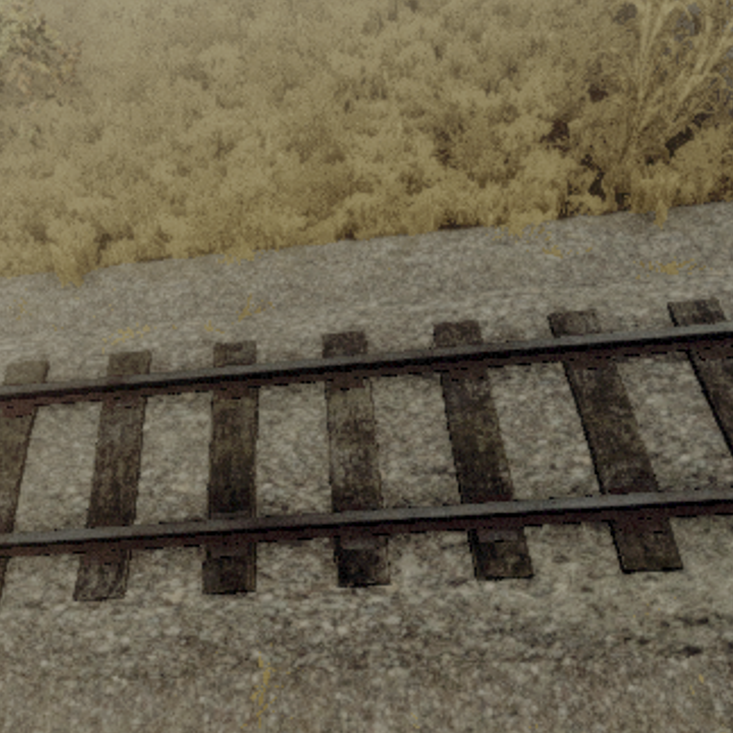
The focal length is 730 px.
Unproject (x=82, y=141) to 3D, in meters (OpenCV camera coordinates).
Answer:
(-3.96, -3.09, 9.89)

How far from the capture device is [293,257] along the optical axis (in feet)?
26.0

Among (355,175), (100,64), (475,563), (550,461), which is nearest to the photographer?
(475,563)

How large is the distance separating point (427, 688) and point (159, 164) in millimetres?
7088

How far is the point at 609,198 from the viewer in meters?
8.75

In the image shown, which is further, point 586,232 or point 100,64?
point 100,64

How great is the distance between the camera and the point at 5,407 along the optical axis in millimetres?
6443

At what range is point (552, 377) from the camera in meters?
6.61

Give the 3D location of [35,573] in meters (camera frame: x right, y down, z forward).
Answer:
(-2.71, 1.69, 5.49)

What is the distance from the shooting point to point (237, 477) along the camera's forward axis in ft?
19.6

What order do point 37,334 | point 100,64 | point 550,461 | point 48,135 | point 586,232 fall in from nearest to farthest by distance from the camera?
point 550,461, point 37,334, point 586,232, point 48,135, point 100,64

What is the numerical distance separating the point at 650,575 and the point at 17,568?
192 inches

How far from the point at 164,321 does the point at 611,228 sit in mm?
4670

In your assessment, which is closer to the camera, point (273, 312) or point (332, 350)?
point (332, 350)

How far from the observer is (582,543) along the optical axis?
222 inches

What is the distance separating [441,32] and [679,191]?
4175 millimetres

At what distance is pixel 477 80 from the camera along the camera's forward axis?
10.1 metres

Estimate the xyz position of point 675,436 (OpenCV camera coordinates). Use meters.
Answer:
(2.42, 0.60, 6.22)

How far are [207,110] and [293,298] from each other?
4017 millimetres

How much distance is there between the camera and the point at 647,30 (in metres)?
9.33

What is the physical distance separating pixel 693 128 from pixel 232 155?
541 centimetres

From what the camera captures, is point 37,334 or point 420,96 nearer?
point 37,334

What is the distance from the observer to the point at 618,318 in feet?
23.0
